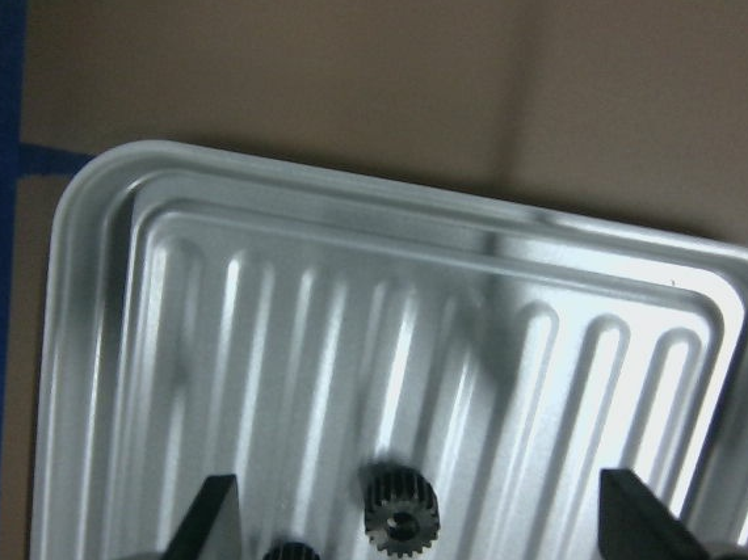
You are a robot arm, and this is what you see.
end-effector offset to the ribbed silver tray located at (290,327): 0.034 metres to the left / 0.042 metres up / 0.011 metres forward
